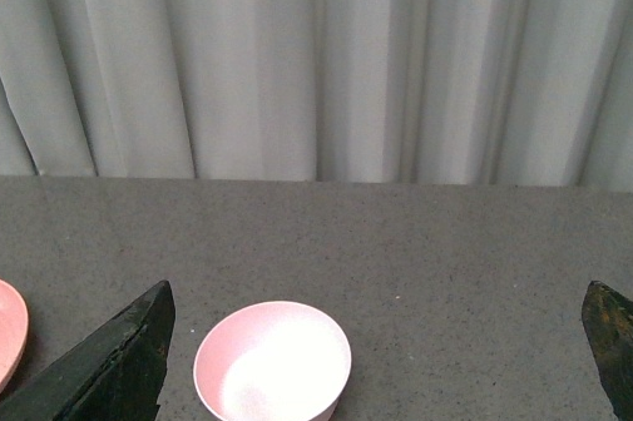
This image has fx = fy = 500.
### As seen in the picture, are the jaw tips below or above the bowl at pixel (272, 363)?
above

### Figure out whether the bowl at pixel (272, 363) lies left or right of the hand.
left

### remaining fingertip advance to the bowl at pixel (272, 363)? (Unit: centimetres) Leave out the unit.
21.2

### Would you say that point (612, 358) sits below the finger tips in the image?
yes

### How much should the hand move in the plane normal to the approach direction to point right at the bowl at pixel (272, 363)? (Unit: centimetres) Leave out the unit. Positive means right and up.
(-5.5, -27.6)

